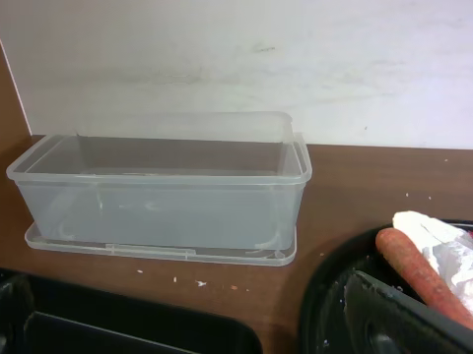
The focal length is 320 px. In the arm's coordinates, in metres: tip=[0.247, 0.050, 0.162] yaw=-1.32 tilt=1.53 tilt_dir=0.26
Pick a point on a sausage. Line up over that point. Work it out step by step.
Sausage: at (427, 280)
Going straight down, the gripper lands: below the picture
Offset right in the picture ≈ 0.200 m
Offset up in the picture ≈ 0.135 m
Picture right, in the arm's axes = (cos(yaw), sin(yaw)) = (cos(-1.32), sin(-1.32)) = (0.248, -0.969)
Picture up, in the arm's axes = (-sin(yaw), cos(yaw)) = (0.969, 0.248)
Move = offset right × picture right + offset up × picture up = 0.200 × (0.248, -0.969) + 0.135 × (0.969, 0.248) = (0.180, -0.160) m
New position = tip + move = (0.247, 0.050) + (0.180, -0.160) = (0.427, -0.110) m
Distance to move = √(0.180² + (-0.160)²) = 0.241 m
Lined up to begin with (within 0.02 m)? 0.241 ≥ 0.02, so no
